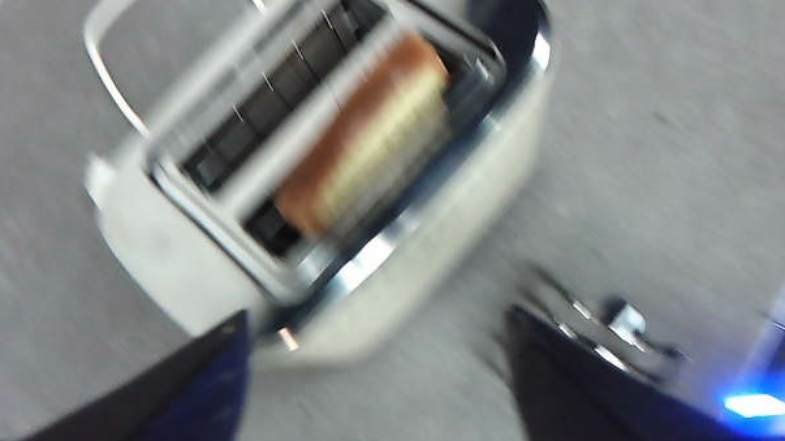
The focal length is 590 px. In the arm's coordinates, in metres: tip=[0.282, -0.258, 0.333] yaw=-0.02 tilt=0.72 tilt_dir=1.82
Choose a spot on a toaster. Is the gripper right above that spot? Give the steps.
Toaster: pixel (190, 220)
Going straight down, the gripper lands at: (478, 383)
Offset right in the image ≈ -0.131 m
Offset up in the image ≈ 0.075 m
Image right, in the arm's axes = (cos(yaw), sin(yaw)) = (cos(-0.02), sin(-0.02)) = (1.000, -0.020)
Image up, in the arm's axes = (-sin(yaw), cos(yaw)) = (0.020, 1.000)
Move = offset right · image right + offset up · image up = -0.131 · (1.000, -0.020) + 0.075 · (0.020, 1.000) = (-0.130, 0.078) m
Target = tip + move = (0.282, -0.258) + (-0.130, 0.078) = (0.152, -0.180) m
Length of the move = √((-0.130)² + 0.078²) = 0.152 m
Lined up (within 0.02 m)? 0.152 ≥ 0.02, so no
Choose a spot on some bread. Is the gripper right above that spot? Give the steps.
Bread: pixel (370, 148)
Going straight down, the gripper lands at: (478, 383)
Offset right in the image ≈ -0.033 m
Offset up in the image ≈ 0.102 m
Image right, in the arm's axes = (cos(yaw), sin(yaw)) = (cos(-0.02), sin(-0.02)) = (1.000, -0.020)
Image up, in the arm's axes = (-sin(yaw), cos(yaw)) = (0.020, 1.000)
Move = offset right · image right + offset up · image up = -0.033 · (1.000, -0.020) + 0.102 · (0.020, 1.000) = (-0.031, 0.103) m
Target = tip + move = (0.282, -0.258) + (-0.031, 0.103) = (0.251, -0.155) m
Length of the move = √((-0.031)² + 0.103²) = 0.108 m
Lined up (within 0.02 m)? 0.108 ≥ 0.02, so no
